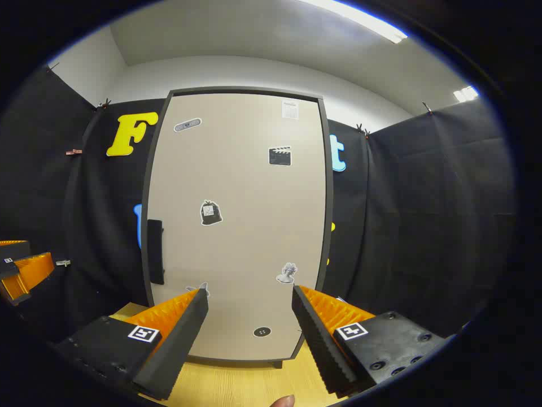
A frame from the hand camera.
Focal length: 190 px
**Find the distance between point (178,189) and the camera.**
32 centimeters

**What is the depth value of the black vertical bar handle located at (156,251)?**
29 centimeters

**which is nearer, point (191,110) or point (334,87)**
point (191,110)

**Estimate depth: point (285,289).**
34 centimeters

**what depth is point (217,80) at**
105 centimeters

